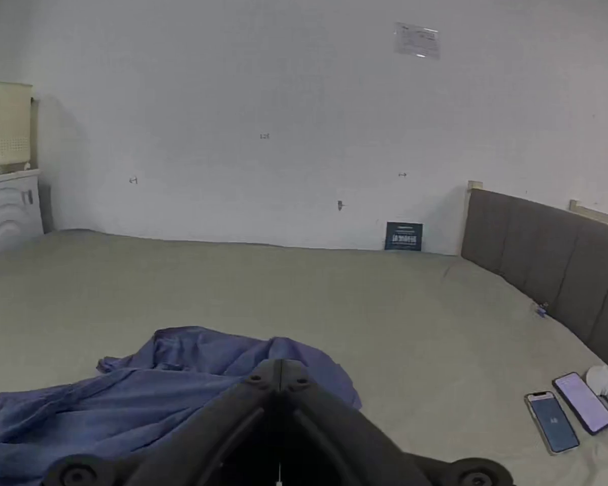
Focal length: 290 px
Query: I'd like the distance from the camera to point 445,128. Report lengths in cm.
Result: Roughly 113.4 centimetres.
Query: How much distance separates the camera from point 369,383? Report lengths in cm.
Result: I'd say 45.8 centimetres.
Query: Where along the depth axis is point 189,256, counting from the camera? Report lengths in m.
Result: It's 1.012 metres away.
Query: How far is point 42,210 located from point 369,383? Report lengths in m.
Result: roughly 1.872 metres
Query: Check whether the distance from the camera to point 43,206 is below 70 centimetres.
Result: No
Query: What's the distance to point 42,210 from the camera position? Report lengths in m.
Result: Depth: 1.228 metres.
